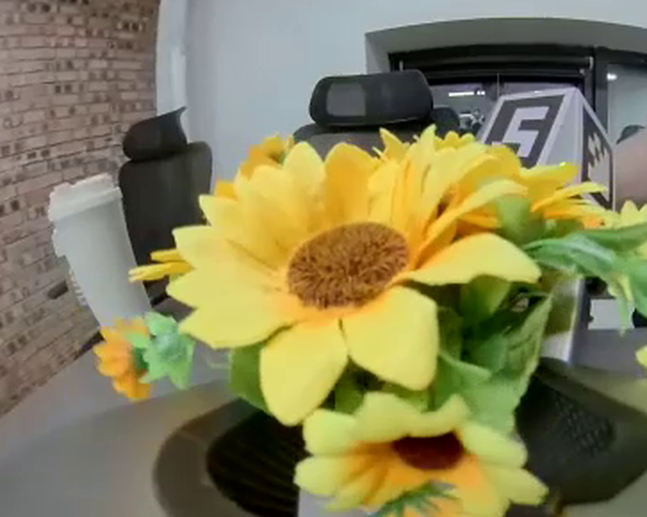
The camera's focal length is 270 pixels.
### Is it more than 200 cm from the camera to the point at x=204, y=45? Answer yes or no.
no

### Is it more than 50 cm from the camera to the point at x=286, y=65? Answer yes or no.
yes

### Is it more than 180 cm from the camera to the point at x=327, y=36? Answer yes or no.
no

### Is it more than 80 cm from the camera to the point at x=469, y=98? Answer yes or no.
yes

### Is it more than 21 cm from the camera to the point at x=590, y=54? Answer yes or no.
yes

